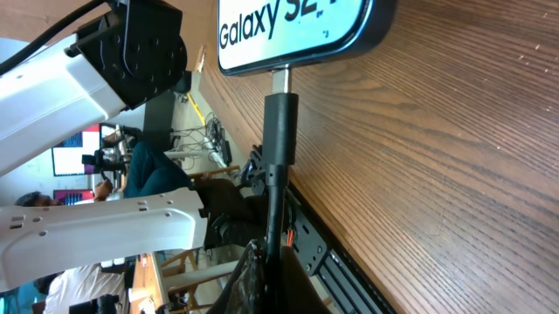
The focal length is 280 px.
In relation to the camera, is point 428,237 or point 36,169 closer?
point 428,237

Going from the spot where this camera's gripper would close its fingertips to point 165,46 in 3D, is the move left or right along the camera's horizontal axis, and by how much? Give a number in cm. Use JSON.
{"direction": "left", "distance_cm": 8.4}

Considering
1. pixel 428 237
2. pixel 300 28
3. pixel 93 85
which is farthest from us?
pixel 428 237

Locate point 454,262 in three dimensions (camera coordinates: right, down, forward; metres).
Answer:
(0.170, 0.103, 0.269)

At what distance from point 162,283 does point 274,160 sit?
4.956 ft

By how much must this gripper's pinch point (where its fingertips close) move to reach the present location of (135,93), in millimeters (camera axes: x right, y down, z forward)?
(-110, -83, 125)

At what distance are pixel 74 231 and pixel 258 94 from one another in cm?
39.7

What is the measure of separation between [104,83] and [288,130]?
18.0cm

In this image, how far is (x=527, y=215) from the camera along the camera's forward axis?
0.734 ft

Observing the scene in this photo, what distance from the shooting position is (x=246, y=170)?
52.9 centimetres

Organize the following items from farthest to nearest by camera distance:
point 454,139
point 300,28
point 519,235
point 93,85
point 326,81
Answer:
point 326,81
point 454,139
point 519,235
point 93,85
point 300,28

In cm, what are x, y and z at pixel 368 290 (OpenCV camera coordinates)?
(10.9, 16.1, 33.7)

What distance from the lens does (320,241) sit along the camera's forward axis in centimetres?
38.2

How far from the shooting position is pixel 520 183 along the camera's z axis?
22.7 cm

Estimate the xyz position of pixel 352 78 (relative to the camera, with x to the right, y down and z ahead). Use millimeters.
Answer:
(99, -101, 372)

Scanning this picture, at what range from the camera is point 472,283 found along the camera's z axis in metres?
0.256

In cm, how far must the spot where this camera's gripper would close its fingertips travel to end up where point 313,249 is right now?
31.9

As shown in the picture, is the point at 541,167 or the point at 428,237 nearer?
the point at 541,167

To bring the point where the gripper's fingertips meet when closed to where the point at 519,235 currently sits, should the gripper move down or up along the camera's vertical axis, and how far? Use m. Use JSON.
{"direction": "down", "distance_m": 0.030}

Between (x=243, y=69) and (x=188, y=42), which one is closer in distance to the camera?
(x=243, y=69)

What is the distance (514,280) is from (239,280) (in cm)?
27.1

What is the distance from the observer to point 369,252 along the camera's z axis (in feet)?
1.149

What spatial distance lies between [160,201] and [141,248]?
0.052m

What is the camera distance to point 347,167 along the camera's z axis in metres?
0.380

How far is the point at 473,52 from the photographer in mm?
254

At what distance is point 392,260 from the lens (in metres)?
0.324

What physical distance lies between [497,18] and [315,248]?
1.042 feet
